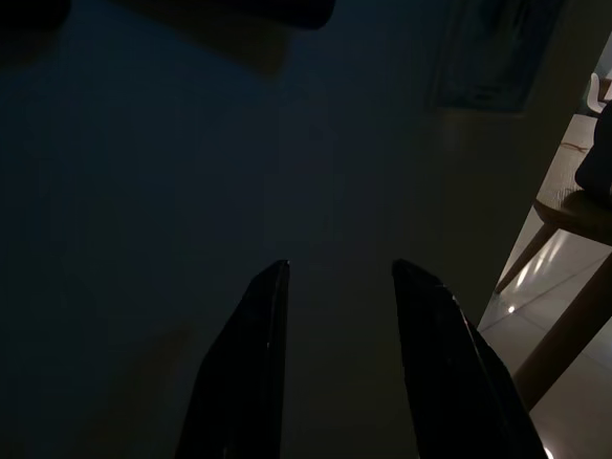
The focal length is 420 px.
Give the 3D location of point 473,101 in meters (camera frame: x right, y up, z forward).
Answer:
(0.099, 0.076, 0.245)

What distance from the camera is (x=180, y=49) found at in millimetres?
135

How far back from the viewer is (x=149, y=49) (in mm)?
129

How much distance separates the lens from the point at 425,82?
0.216 metres

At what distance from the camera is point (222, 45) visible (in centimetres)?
14.2

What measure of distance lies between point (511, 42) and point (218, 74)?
0.184m

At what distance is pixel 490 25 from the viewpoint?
222 mm

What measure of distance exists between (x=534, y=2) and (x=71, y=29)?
24.0cm

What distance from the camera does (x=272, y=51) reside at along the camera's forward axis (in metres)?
0.156

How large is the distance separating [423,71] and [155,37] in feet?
0.449

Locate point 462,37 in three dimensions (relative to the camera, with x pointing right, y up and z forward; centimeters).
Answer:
(8.2, 10.1, 21.5)

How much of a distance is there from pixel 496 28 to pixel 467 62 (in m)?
0.024

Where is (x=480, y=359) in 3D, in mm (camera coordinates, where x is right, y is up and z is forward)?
(30, -22, 70)

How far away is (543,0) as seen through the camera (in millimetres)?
236

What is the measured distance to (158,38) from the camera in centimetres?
12.9

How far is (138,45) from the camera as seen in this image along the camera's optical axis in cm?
12.7
